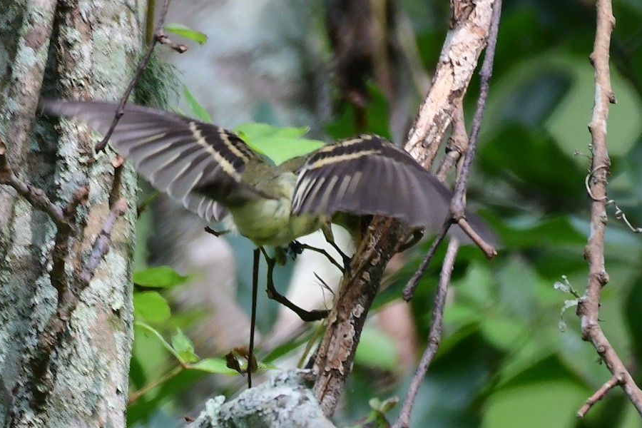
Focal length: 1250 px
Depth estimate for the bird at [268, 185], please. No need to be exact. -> 52 cm
